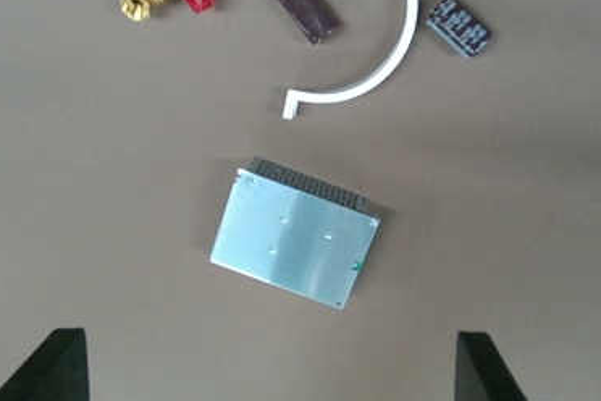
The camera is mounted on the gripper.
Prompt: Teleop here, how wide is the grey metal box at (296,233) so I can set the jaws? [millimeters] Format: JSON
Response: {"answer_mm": 129}

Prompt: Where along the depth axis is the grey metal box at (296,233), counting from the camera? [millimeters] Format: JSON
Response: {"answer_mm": 552}

